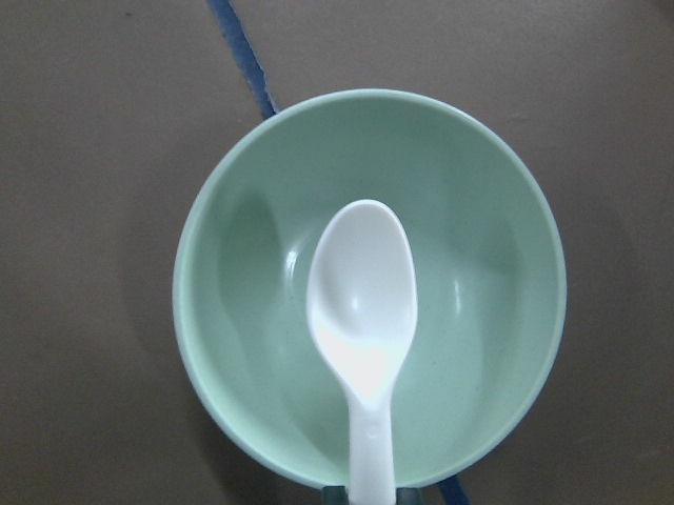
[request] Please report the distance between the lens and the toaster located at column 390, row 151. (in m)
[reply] No toaster visible.
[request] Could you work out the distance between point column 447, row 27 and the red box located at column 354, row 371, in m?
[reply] No red box in this image.
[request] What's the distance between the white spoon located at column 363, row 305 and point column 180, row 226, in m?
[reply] 0.090
